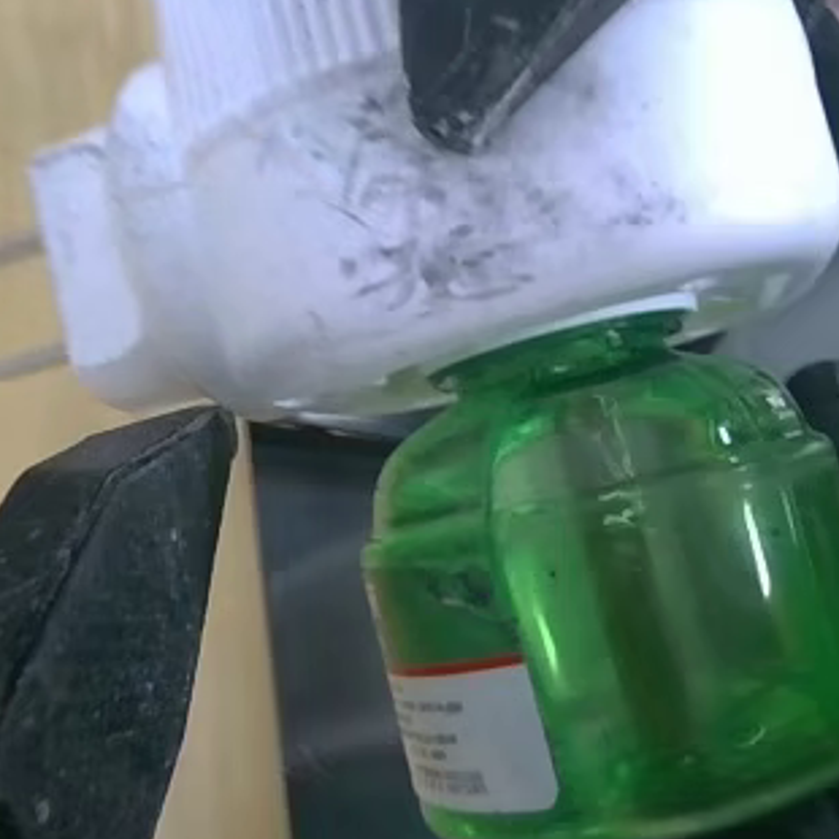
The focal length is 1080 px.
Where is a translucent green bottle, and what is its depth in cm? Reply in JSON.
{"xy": [623, 591], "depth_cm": 8.4}
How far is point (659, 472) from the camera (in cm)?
8.3
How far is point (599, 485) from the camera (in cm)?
8.3
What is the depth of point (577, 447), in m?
0.083
